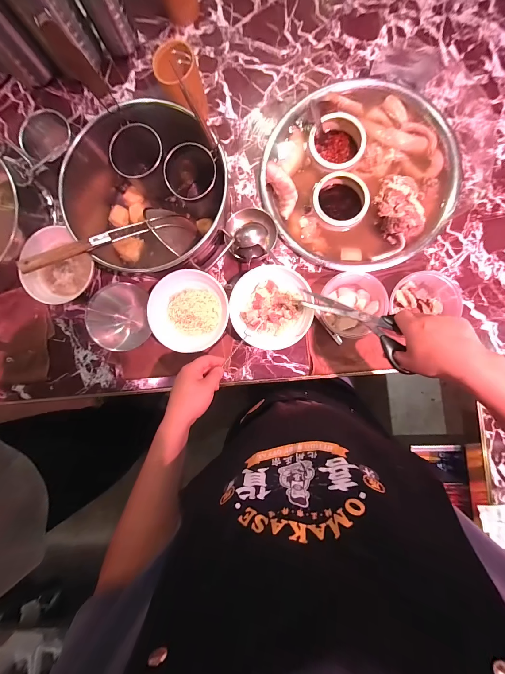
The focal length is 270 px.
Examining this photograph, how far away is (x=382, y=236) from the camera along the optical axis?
610 millimetres

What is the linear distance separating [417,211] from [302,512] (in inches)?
24.28

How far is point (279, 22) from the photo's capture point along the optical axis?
0.638 m

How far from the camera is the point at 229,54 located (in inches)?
25.51

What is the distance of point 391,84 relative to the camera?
1.992ft

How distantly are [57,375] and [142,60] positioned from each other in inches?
32.12

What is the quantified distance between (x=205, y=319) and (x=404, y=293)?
434mm

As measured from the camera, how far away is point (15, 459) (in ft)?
2.072

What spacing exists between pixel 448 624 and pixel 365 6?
3.503ft

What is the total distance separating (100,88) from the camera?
51.4 cm

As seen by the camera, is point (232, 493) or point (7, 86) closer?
point (232, 493)

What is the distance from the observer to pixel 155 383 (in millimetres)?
653

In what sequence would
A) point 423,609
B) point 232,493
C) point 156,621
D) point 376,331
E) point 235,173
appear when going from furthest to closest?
point 235,173, point 376,331, point 232,493, point 156,621, point 423,609

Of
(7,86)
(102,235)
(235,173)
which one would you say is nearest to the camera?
(102,235)

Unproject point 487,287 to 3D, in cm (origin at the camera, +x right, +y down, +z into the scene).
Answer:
(52.2, -10.9, 59.2)

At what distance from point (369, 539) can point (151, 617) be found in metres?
0.178

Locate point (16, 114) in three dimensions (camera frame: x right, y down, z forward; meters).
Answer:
(-0.630, -0.592, 0.712)

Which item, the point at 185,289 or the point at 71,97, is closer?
the point at 185,289

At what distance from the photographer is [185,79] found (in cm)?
55.8

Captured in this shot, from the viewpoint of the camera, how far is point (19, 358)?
2.232 ft

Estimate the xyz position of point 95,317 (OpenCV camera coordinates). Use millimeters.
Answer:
(-356, -45, 607)

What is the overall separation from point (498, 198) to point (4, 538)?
122.2cm
